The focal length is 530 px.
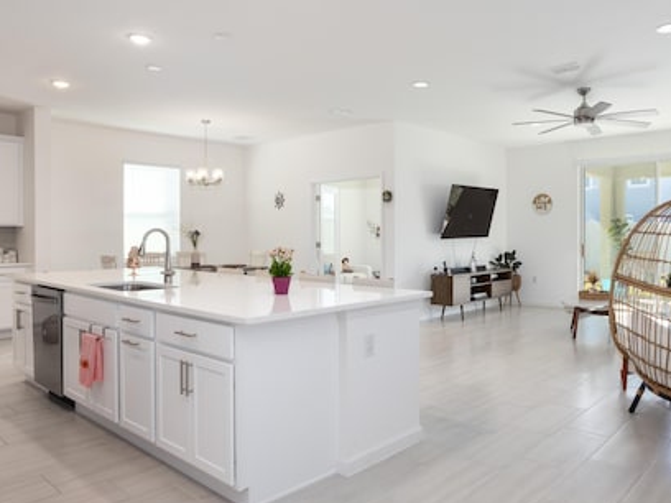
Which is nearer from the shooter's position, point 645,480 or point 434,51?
point 645,480

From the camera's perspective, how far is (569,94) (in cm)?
529

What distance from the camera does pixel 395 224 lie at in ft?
22.8

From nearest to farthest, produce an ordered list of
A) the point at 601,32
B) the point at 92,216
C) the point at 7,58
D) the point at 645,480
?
1. the point at 645,480
2. the point at 601,32
3. the point at 7,58
4. the point at 92,216

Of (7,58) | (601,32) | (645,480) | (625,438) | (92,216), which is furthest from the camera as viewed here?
(92,216)

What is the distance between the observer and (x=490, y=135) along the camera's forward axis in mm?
7768

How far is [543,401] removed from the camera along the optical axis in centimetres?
374

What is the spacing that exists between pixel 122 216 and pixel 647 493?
7.29 meters

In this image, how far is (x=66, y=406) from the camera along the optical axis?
4016 mm

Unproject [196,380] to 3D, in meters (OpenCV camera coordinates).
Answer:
(-0.64, 0.61, 2.61)

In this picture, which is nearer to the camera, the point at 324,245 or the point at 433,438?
the point at 433,438

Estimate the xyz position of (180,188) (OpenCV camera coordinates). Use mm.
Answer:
(-2397, -1006, 8550)

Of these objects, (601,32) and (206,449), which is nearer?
(206,449)

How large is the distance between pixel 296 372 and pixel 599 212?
7064 millimetres

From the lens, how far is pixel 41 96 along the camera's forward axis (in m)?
6.05

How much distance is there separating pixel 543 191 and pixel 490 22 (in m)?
5.51

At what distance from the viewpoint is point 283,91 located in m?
5.61

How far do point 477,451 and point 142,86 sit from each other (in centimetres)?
469

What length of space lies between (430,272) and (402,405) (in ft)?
15.2

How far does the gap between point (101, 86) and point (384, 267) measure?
3.89m

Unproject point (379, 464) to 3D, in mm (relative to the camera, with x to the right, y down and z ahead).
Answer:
(246, 1147, 2872)

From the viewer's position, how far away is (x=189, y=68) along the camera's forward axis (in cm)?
487

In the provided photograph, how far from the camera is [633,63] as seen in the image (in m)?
4.27
